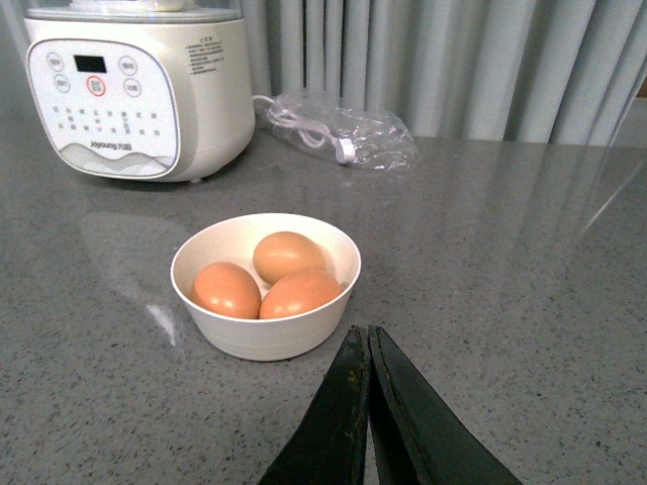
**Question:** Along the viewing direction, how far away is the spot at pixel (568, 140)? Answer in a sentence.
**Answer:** Looking through the camera, the spot at pixel (568, 140) is about 64.6 cm away.

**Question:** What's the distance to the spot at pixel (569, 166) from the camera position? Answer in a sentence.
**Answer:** Looking through the camera, the spot at pixel (569, 166) is about 55.3 cm away.

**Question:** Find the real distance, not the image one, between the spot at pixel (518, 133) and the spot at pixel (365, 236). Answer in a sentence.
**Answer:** In the real scene, the spot at pixel (518, 133) and the spot at pixel (365, 236) are separated by 44.0 cm, point to point.

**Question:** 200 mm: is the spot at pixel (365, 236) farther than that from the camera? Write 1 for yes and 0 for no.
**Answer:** 1

